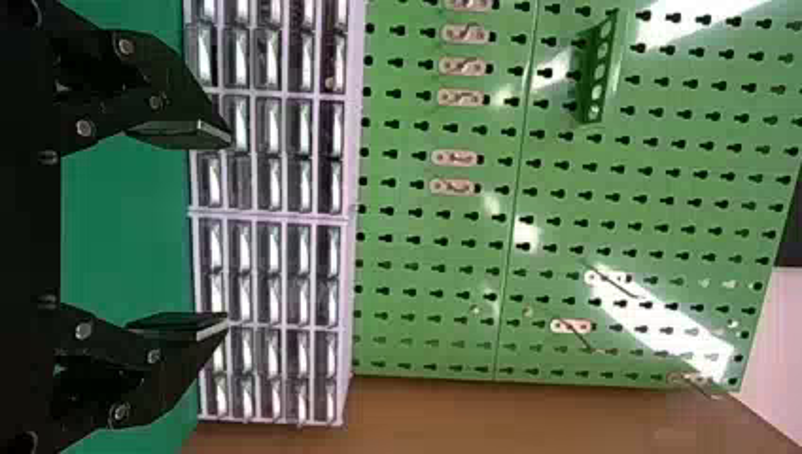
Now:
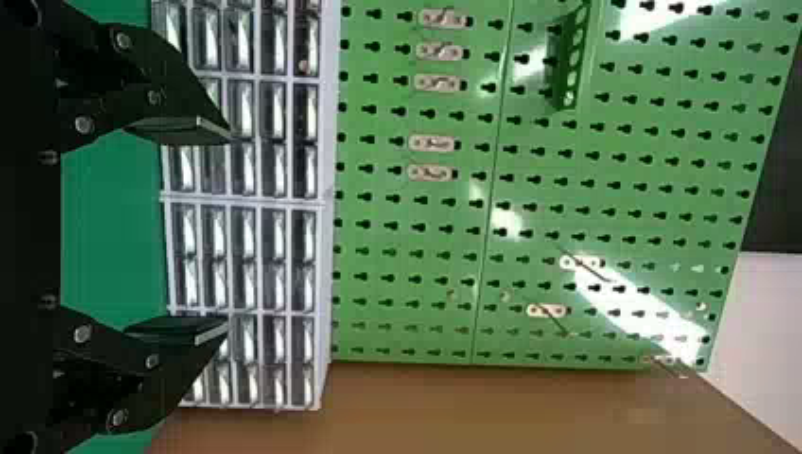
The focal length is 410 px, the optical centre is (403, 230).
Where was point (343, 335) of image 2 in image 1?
[364, 350]
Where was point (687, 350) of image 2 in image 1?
[718, 369]
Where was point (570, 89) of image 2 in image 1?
[595, 103]
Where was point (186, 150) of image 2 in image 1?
[214, 165]
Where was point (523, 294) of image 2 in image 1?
[546, 309]
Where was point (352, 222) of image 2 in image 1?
[375, 236]
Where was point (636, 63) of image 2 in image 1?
[662, 76]
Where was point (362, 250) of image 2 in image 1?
[384, 264]
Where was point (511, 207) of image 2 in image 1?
[534, 221]
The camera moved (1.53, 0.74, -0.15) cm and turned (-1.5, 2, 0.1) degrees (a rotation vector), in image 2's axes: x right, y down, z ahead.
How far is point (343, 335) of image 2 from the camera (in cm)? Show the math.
In image 1: (364, 350)
Lens distortion: small
With the camera's turn undone = (364, 350) rotated by (1.5, -2, -0.1) degrees = (350, 339)
Disparity in x = 350 - 343 = 7 px, too small to triangulate
Depth: about 86.7 cm
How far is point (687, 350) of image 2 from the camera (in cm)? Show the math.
In image 1: (718, 369)
Lens distortion: small
With the camera's turn undone = (718, 369) rotated by (1.5, -2, -0.1) degrees = (694, 353)
Disparity in x = 694 - 687 = 7 px, too small to triangulate
Depth: about 90.5 cm
